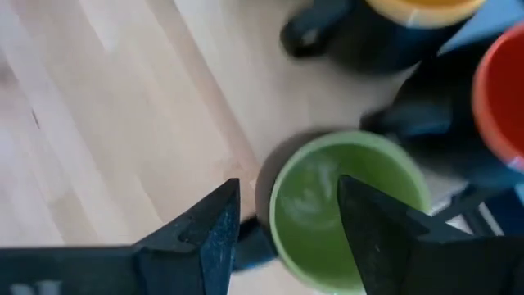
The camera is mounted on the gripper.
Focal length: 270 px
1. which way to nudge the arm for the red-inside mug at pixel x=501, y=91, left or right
Easy: right.
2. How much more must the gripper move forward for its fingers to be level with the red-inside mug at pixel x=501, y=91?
0.044 meters forward.
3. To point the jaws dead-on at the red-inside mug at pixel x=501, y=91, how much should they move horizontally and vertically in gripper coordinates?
You'd move 0.115 meters right and 0.035 meters up.
